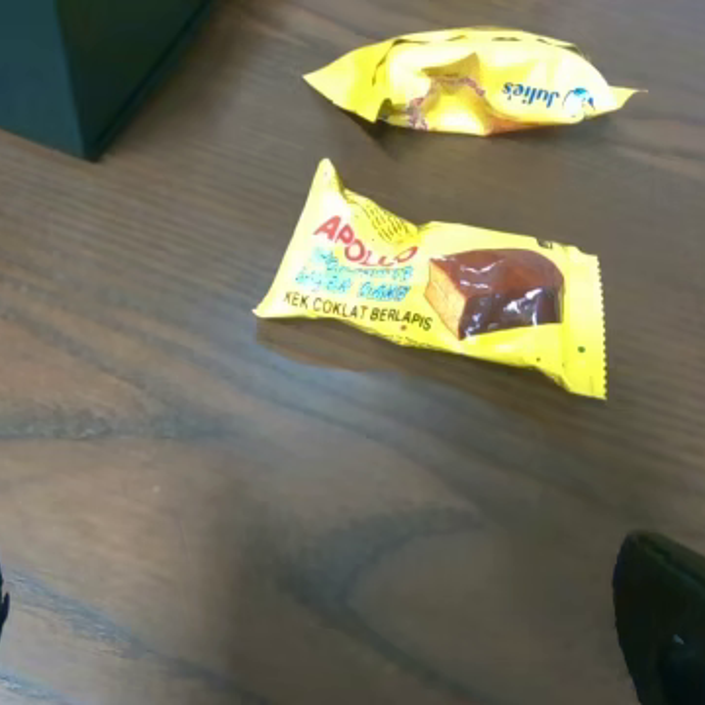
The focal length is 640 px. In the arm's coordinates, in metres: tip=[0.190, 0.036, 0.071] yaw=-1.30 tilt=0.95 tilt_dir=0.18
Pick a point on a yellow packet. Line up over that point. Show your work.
Yellow packet: pixel (474, 292)
Going straight down, the gripper lands at: (255, 636)
Offset right in the image ≈ 0.061 m
Offset up in the image ≈ 0.095 m
Image right, in the arm's axes = (cos(yaw), sin(yaw)) = (cos(-1.30), sin(-1.30)) = (0.267, -0.964)
Image up, in the arm's axes = (-sin(yaw), cos(yaw)) = (0.964, 0.267)
Move = offset right · image right + offset up · image up = 0.061 · (0.267, -0.964) + 0.095 · (0.964, 0.267) = (0.108, -0.033) m
New position = tip + move = (0.190, 0.036) + (0.108, -0.033) = (0.298, 0.003) m
Distance to move = √(0.108² + (-0.033)²) = 0.113 m
Lined up before the move (within 0.02 m)? 0.113 ≥ 0.02, so no
